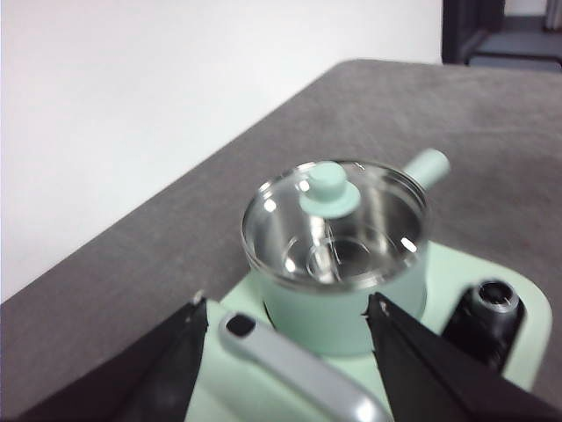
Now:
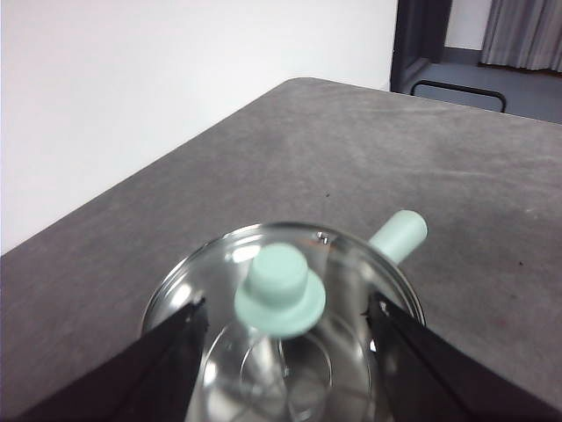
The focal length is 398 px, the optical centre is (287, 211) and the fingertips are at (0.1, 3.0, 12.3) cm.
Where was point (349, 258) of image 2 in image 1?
[380, 181]
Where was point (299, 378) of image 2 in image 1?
[347, 267]
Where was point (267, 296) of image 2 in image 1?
[319, 192]
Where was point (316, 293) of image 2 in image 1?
[352, 191]
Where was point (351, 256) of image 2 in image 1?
[381, 178]
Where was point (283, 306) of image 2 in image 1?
[330, 200]
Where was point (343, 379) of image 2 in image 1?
[378, 261]
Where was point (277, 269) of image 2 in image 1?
[325, 174]
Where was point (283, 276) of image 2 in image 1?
[329, 177]
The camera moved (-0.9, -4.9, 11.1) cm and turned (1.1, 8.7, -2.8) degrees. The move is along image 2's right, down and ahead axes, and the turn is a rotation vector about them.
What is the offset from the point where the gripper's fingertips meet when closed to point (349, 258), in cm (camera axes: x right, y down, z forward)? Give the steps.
Match in image 1: (380, 181)
Lens distortion: small
Without the rotation = (380, 181) rotated by (-1.1, -8.7, 2.8) degrees = (319, 192)
Shift in y = 192 - 258 = -66 px
Pixels from centre = 192 - 211 = -19 px
Depth = (focal length * move down - pixels from centre * move ahead) / shift = (398 * (-4.9) - (-19) * 11.1) / (-66) = (-1950.2 - (-210.9)) / (-66) = -1739.3 / (-66) = 26.4 cm
Right of the camera = (x - centre x) * depth / focal length = (349 - 287) * 26.4 / 398 = 4.1 cm
Down from the camera = (y - centre y) * depth / focal length = (258 - 211) * 26.4 / 398 = 3.1 cm
Offset = (right, down, depth) - fingertips = (4.1, 3.1, 26.4) - (0.1, 3.0, 12.3) = (4.0, 0.1, 14.1) cm
Would closing now pinch that exact spot? no
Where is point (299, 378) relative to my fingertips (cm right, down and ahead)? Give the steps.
Match in image 1: (347, 267)
Lens distortion: small
Without the rotation = (347, 267) rotated by (-1.1, -8.7, 2.8) degrees = (283, 276)
Shift in y = 276 - 378 = -102 px
Pixels from centre = 276 - 211 = 65 px
Depth = (focal length * move down - pixels from centre * move ahead) / shift = (398 * (-4.9) - 65 * 11.1) / (-102) = (-1950.2 - 721.5) / (-102) = -2671.7 / (-102) = 26.2 cm
Right of the camera = (x - centre x) * depth / focal length = (299 - 287) * 26.2 / 398 = 0.8 cm
Down from the camera = (y - centre y) * depth / focal length = (378 - 211) * 26.2 / 398 = 11.0 cm
Offset = (right, down, depth) - fingertips = (0.8, 11.0, 26.2) - (0.1, 3.0, 12.3) = (0.7, 8.0, 13.9) cm
Would closing now pinch that exact spot? no
